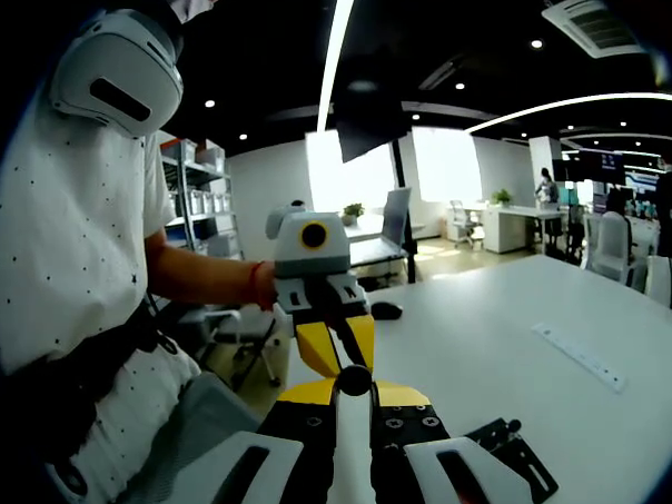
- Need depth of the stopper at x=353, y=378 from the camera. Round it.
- 0.1 m
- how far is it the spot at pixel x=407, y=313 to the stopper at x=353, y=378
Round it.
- 0.6 m
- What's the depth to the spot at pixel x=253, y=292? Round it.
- 0.3 m
